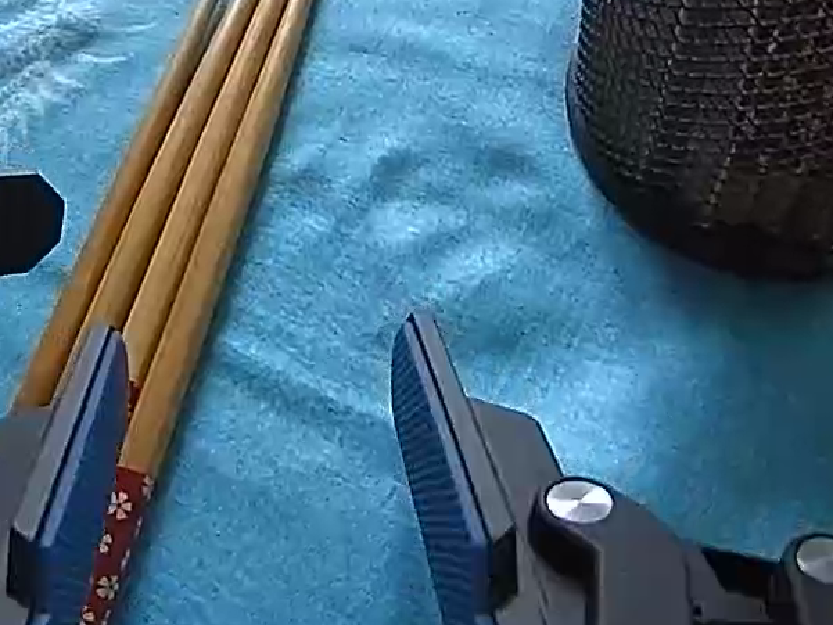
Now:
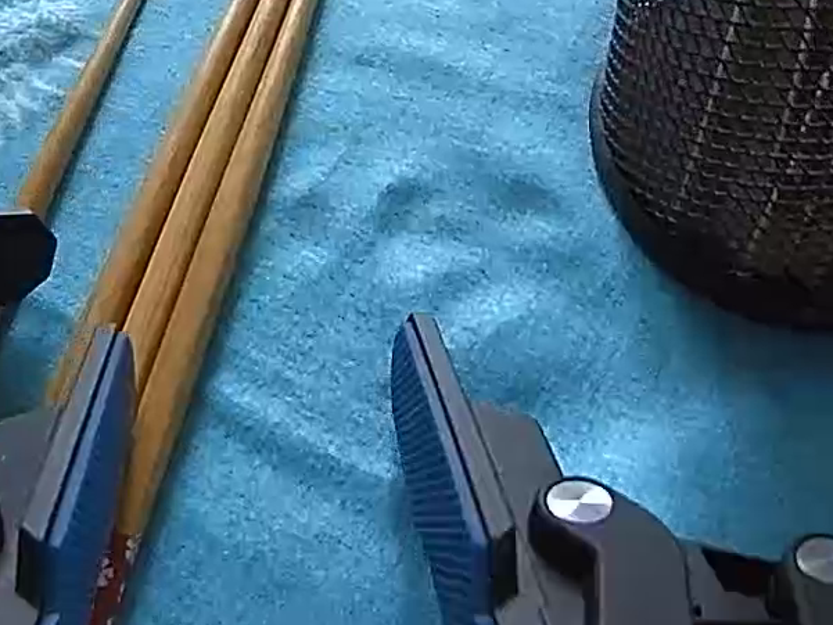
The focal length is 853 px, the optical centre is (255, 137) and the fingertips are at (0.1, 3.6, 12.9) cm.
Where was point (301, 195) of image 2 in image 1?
[300, 169]
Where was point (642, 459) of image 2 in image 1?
[616, 396]
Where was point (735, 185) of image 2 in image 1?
[695, 144]
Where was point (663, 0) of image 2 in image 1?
out of view
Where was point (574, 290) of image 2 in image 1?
[552, 246]
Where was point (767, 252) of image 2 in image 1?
[727, 203]
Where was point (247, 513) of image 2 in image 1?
[253, 452]
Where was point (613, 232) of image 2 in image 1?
[587, 192]
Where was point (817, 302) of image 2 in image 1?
[778, 248]
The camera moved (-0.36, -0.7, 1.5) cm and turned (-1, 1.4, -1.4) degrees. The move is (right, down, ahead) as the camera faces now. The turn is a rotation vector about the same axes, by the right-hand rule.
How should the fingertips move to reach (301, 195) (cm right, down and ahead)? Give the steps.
Same point in image 1: (300, 169)
Lens distortion: small
With the camera's turn undone = (300, 169) rotated by (1, -1.4, 1.4) degrees = (278, 155)
Shift in y = 155 - 195 = -40 px
Pixels from centre = 155 - 137 = 18 px
Depth = (focal length · move down - pixels from centre · move ahead) / shift = (853 · (-0.7) - 18 · 1.5) / (-40) = (-597.1 - 27) / (-40) = -624.1 / (-40) = 15.6 cm
Right of the camera = (x - centre x) · depth / focal length = (301 - 255) · 15.6 / 853 = 0.8 cm
Down from the camera = (y - centre y) · depth / focal length = (195 - 137) · 15.6 / 853 = 1.1 cm
Offset = (right, down, depth) - fingertips = (0.8, 1.1, 15.6) - (0.1, 3.6, 12.9) = (0.7, -2.5, 2.7) cm
Is that point where the fingertips would close? no
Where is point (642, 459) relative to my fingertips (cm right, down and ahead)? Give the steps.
Same point in image 1: (616, 396)
Lens distortion: too large to triangulate
Depth ≈ 11.1 cm
Right of the camera ≈ 5.8 cm
Down from the camera ≈ 4.8 cm
Offset = (right, down, depth) - fingertips = (5.8, 4.8, 11.1) - (0.1, 3.6, 12.9) = (5.7, 1.2, -1.8) cm
Is that point where the fingertips would close? no
